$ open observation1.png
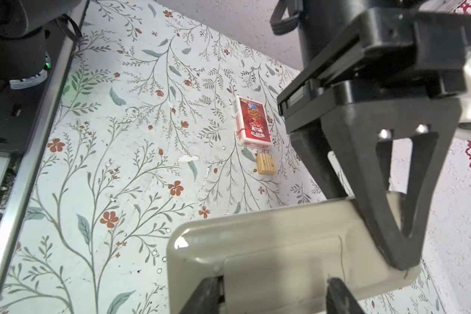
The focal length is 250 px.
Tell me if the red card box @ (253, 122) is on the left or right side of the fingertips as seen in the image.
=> left
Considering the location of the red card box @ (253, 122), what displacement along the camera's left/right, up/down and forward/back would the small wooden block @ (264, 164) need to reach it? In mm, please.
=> left by 21 millimeters; up by 68 millimeters; forward by 23 millimeters
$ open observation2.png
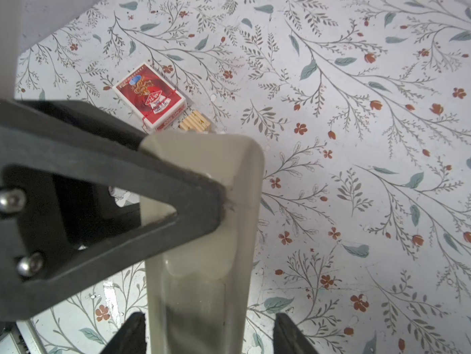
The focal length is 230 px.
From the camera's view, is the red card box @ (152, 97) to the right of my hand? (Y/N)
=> N
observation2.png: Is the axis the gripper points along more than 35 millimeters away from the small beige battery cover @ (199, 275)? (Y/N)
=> N
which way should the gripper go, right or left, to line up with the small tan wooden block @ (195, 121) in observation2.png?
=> left
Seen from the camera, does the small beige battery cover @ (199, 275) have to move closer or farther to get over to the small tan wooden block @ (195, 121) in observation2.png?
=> farther
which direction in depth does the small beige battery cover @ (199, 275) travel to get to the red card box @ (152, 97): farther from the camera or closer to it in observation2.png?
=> farther
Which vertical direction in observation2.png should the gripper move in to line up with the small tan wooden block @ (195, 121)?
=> up
